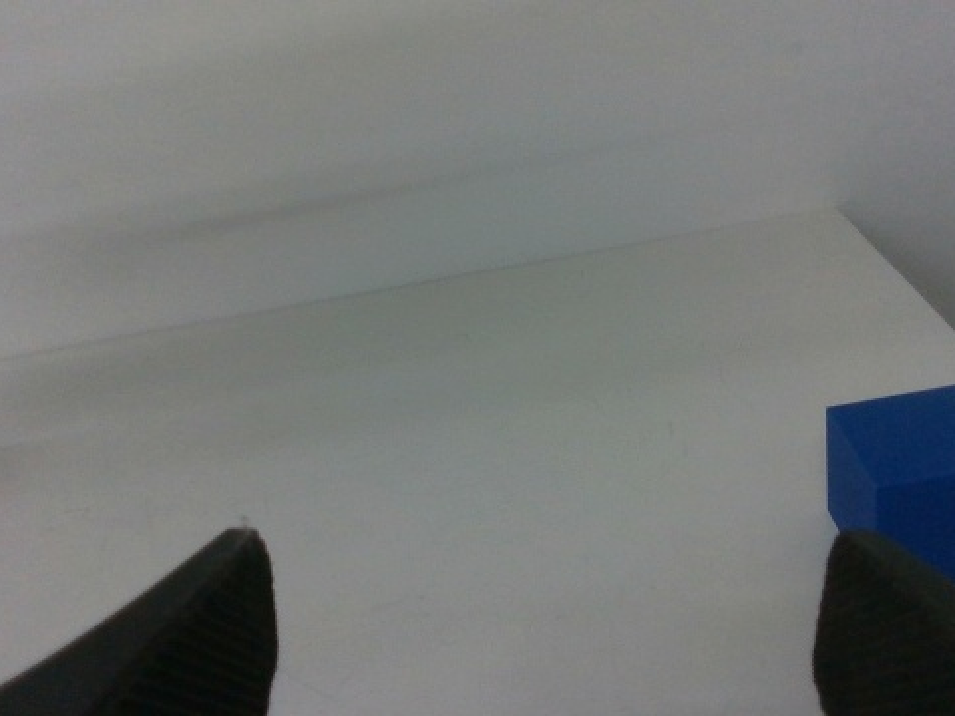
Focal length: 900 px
Check the distance from my fingertips to the blue cube. [centimeters] Roughly is fine. Digits only.
Answer:
22
